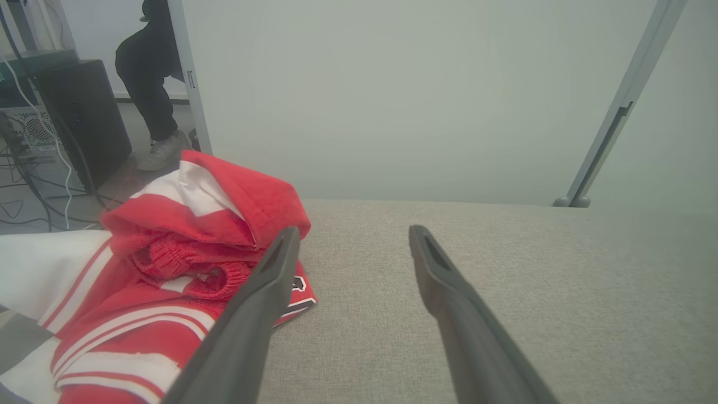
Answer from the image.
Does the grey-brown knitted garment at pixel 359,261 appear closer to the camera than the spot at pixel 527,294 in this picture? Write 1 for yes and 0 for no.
No grey-brown knitted garment in view, so I can't say.
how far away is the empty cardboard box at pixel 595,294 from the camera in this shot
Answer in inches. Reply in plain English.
I can't see the empty cardboard box here.
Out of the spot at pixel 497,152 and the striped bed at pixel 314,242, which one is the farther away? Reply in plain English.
The camera can't see the striped bed from here.
garment visible? Write 1 for yes and 0 for no.
1
What depth would a depth sensor at the camera report for the spot at pixel 587,156? Answer in inches. Reply in plain English.
In this image, the depth of the spot at pixel 587,156 is roughly 26.8 in.
